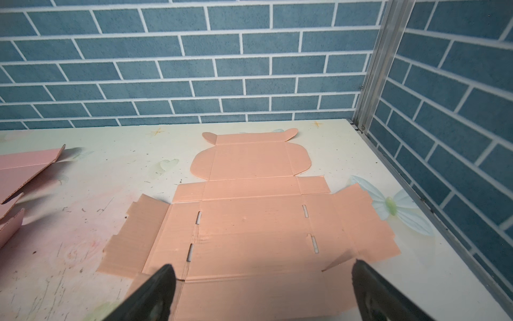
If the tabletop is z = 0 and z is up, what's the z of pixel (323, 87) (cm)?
6.2

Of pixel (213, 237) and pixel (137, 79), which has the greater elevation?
pixel (137, 79)

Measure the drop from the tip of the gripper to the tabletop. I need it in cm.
10.6

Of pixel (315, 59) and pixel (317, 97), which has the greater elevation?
pixel (315, 59)

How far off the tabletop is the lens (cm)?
20.5

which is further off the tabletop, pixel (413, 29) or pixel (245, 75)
pixel (413, 29)

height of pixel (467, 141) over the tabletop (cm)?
6.9

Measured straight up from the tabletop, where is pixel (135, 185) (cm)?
0.0

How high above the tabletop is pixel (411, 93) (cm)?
8.5

